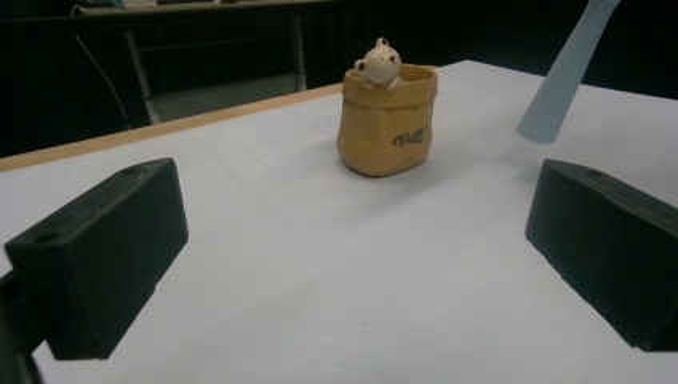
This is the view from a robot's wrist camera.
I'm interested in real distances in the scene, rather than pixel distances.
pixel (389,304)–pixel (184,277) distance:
11.8 cm.
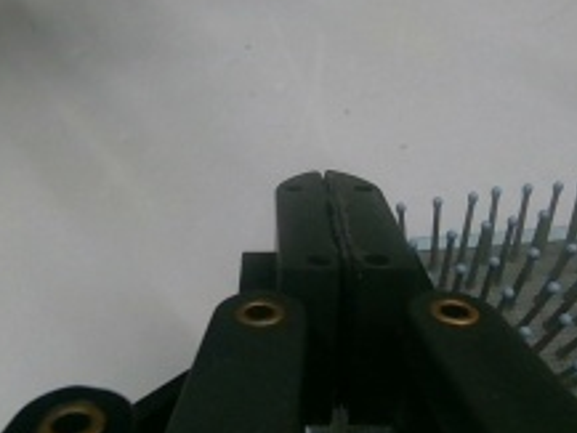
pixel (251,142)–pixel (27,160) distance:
6.8 cm.
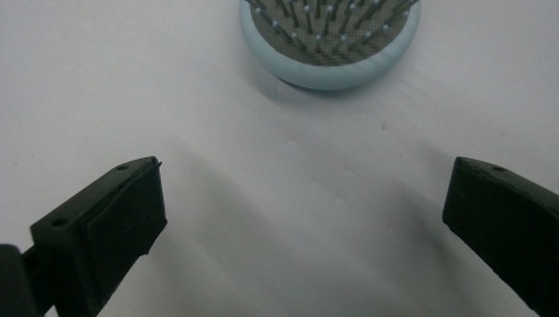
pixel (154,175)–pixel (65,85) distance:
8.8 cm.
